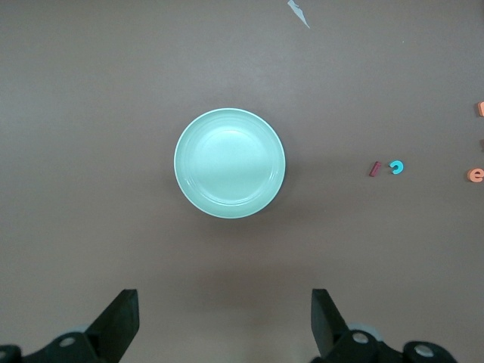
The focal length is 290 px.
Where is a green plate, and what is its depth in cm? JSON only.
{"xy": [229, 163], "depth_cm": 54.0}
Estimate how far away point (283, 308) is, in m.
0.61
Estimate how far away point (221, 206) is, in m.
0.55
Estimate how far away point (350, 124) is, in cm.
52.2
